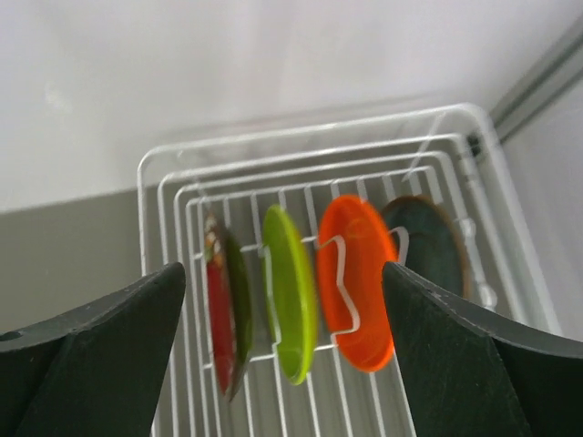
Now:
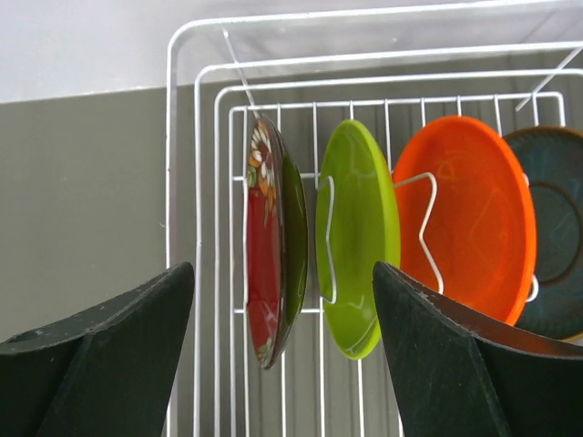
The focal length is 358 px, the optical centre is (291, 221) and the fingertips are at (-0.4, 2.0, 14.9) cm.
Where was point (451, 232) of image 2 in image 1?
[362, 277]
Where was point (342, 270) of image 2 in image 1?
[286, 317]
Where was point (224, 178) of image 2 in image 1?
[186, 258]
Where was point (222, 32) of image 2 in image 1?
[178, 152]
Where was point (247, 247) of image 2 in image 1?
[209, 309]
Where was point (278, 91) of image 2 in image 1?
[223, 186]
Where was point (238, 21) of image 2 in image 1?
[189, 146]
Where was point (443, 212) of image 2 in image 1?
[354, 262]
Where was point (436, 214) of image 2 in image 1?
[350, 264]
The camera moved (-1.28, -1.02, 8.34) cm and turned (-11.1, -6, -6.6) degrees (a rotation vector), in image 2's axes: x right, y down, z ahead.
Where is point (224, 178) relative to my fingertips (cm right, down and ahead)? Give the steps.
In image 1: (186, 258)
Lens distortion: small
With the camera's turn undone = (186, 258) rotated by (11.1, 6, 6.6) degrees = (226, 179)
Parallax in x = 226 - 224 = 2 px, too small to triangulate
Estimated depth: about 32.3 cm
Right of the camera = (x - centre x) * depth / focal length = (224 - 291) * 32.3 / 358 = -6.0 cm
Down from the camera = (y - centre y) * depth / focal length = (178 - 221) * 32.3 / 358 = -3.9 cm
From the fingertips = (right, down, depth) - fingertips = (-6.0, -3.9, 32.3) - (-0.4, 2.0, 14.9) = (-5.6, -5.9, 17.4) cm
Between the fingers? no
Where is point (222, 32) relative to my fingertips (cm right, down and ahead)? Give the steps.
In image 1: (178, 152)
Lens distortion: small, but the point shifts too little to triangulate reliably
Estimated depth: about 23.4 cm
Right of the camera = (x - centre x) * depth / focal length = (222 - 291) * 23.4 / 358 = -4.5 cm
Down from the camera = (y - centre y) * depth / focal length = (32 - 221) * 23.4 / 358 = -12.4 cm
From the fingertips = (right, down, depth) - fingertips = (-4.5, -12.4, 23.4) - (-0.4, 2.0, 14.9) = (-4.1, -14.4, 8.5) cm
Between the fingers? no
